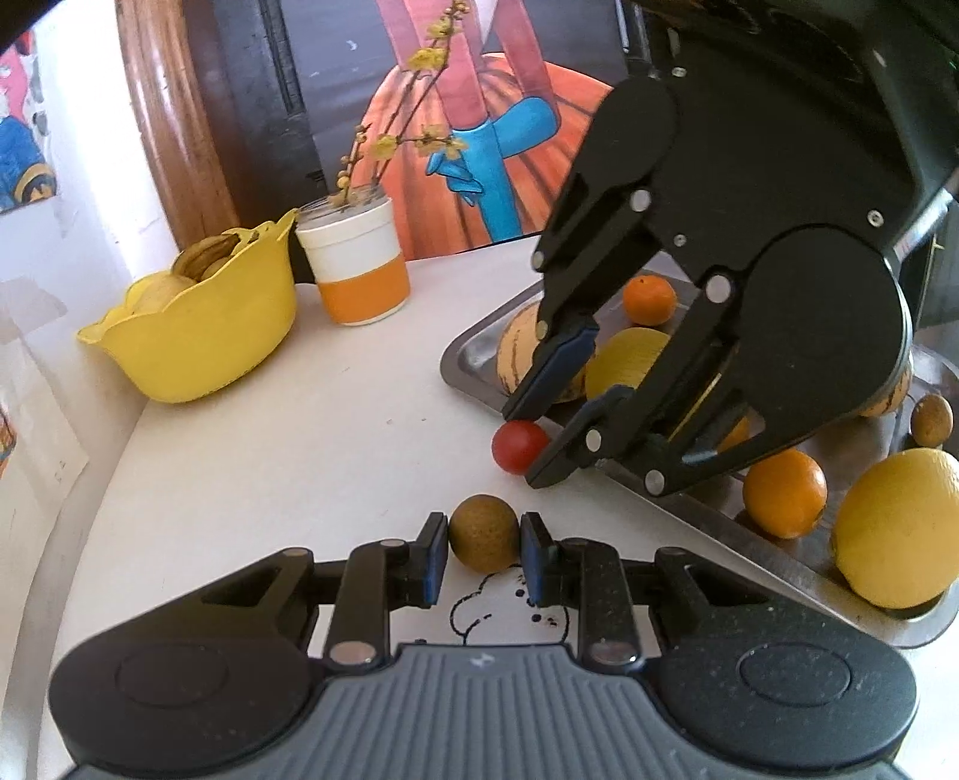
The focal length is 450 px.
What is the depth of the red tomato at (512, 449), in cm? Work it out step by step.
Actual span ≈ 2.2 cm
Opposite edges: (499, 466), (534, 423)
Span in the image = √((534 - 499)² + (466 - 423)²) = 55 px
Distance from the camera = focal length × actual span / span in the image = 450 × 2.2 / 55 = 18.0 cm
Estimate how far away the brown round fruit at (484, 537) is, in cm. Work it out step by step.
Actual span ≈ 2.8 cm
Opposite edges: (484, 494), (484, 574)
Span in the image = 574 - 494 = 80 px
Distance from the camera = focal length × actual span / span in the image = 450 × 2.8 / 80 = 15.8 cm
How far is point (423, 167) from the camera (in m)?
0.61
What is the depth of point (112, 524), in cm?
20.9
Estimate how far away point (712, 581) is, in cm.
8.4
